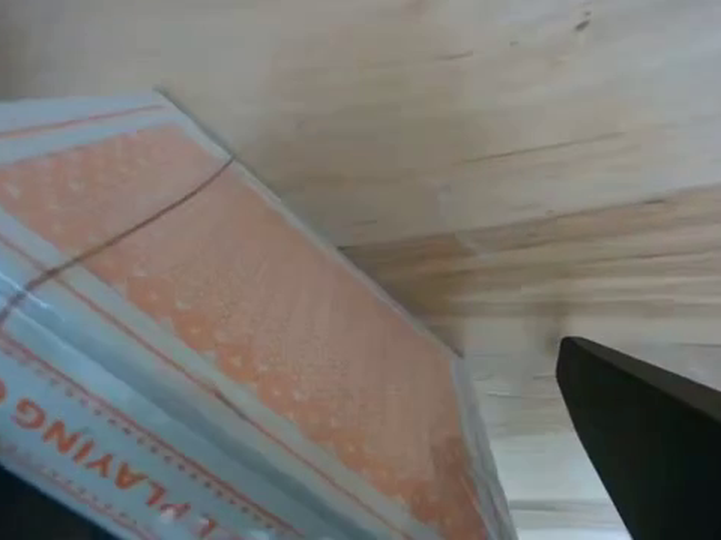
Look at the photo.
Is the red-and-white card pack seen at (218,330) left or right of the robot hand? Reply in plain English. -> Left, I think.
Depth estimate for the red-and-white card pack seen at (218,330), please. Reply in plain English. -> Close to 0.062 meters.
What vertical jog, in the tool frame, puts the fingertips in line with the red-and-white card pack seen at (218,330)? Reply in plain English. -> That's 0.027 meters up, gripper frame.
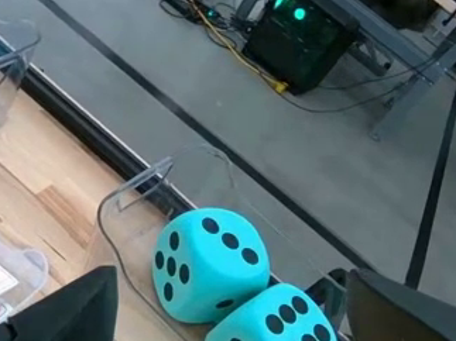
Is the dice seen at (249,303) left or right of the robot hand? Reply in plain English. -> Right, I think.
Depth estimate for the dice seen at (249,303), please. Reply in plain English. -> Close to 0.372 meters.
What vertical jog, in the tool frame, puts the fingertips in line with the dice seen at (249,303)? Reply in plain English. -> That's 0.148 meters down, gripper frame.
